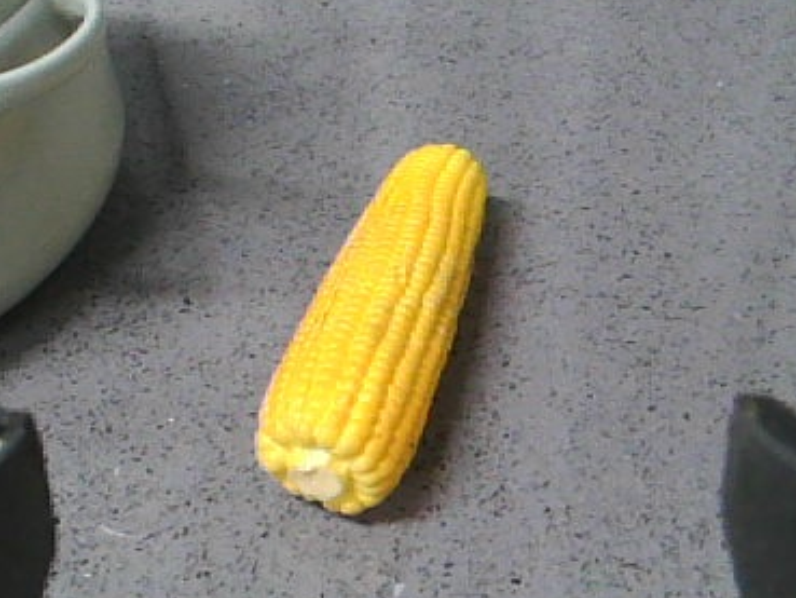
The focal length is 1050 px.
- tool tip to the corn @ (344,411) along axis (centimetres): 17.2
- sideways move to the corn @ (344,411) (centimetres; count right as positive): -0.9
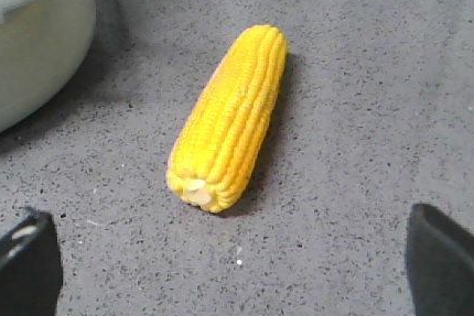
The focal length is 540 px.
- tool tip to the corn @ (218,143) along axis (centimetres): 18.7
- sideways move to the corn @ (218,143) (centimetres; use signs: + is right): -0.4
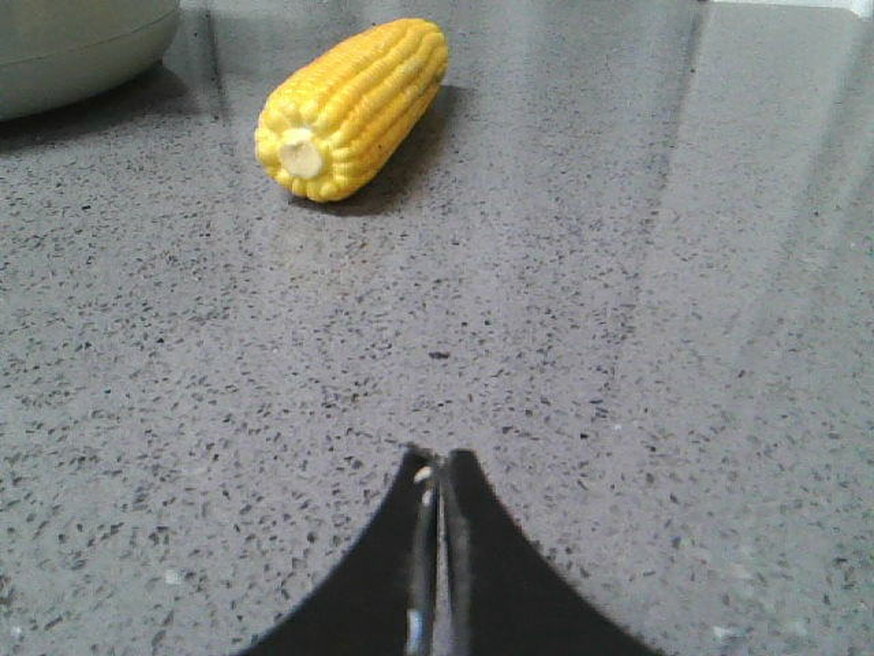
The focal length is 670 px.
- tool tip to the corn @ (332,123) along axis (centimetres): 15.8
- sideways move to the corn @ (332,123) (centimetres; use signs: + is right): -3.9
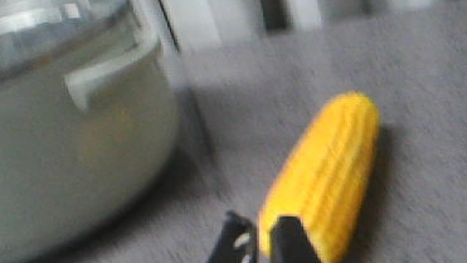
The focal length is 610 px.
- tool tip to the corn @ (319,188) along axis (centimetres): 20.0
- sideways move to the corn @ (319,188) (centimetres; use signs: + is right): +3.6
